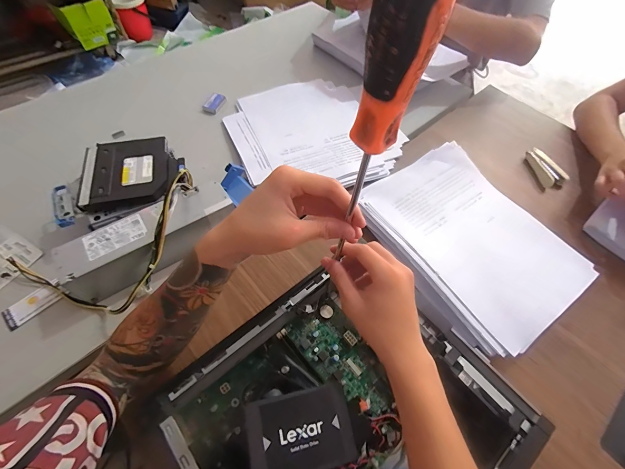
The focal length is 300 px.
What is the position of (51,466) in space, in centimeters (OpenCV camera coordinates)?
(-21.5, 19.1, 24.9)

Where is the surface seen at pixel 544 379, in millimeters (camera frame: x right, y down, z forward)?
(323, 202, 420)

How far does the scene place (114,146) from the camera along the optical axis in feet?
1.743

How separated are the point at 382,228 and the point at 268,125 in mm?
338

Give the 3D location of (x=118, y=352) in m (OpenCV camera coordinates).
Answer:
(-0.210, 0.128, 0.327)

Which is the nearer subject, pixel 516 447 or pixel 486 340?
pixel 516 447

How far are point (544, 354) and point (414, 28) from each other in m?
0.506

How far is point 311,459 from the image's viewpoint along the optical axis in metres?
0.280

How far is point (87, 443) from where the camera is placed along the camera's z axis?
281 millimetres

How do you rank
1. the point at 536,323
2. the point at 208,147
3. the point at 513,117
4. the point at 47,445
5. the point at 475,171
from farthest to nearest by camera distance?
the point at 513,117, the point at 208,147, the point at 475,171, the point at 536,323, the point at 47,445

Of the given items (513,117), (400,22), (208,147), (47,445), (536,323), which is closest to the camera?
(400,22)

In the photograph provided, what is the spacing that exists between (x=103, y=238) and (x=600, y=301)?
0.778 metres

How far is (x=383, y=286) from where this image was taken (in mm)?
284

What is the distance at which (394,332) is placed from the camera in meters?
0.281

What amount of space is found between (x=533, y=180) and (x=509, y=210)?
163 mm

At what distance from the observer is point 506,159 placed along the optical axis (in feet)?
2.117

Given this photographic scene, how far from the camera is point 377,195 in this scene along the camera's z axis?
0.520m

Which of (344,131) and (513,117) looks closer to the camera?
(344,131)

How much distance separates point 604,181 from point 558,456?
45.6 cm

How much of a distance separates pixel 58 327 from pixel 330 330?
393 millimetres

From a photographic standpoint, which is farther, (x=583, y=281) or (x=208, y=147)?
(x=208, y=147)

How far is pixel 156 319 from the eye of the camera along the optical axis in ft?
1.033

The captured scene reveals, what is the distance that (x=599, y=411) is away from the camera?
40.0cm
